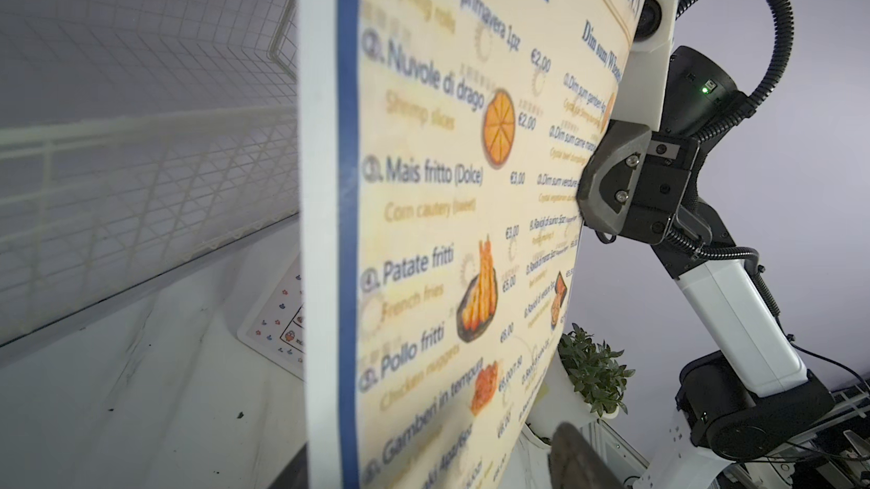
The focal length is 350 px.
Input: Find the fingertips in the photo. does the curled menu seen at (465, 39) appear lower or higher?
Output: higher
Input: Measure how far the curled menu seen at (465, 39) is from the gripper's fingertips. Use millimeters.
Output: approximately 92 millimeters
